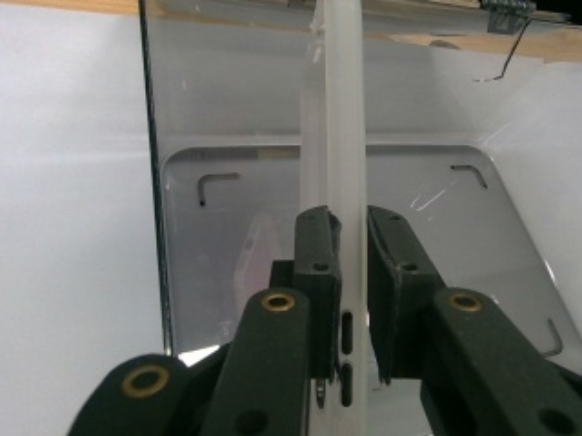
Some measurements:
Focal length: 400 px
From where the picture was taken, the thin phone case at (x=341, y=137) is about 9.9 centimetres away.
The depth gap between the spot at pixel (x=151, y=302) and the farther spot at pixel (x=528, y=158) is 7.3 centimetres.
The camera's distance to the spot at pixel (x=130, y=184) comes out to 20.0 centimetres.
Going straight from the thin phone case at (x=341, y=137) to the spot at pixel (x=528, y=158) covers 20.7 centimetres.
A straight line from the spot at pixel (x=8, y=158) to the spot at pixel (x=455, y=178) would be 25.3 centimetres long.
